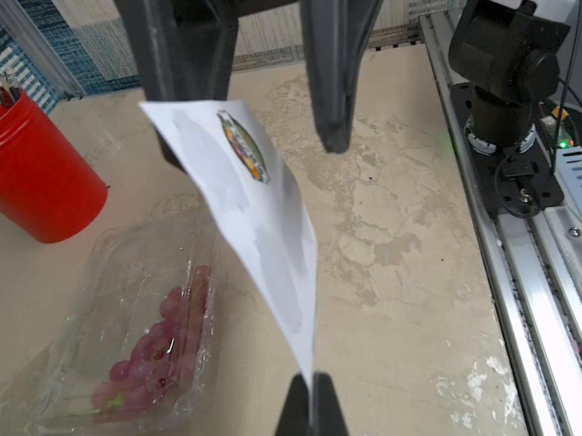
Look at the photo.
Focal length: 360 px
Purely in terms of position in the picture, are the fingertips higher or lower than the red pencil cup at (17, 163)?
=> lower
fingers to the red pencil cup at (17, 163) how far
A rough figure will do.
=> 18 inches
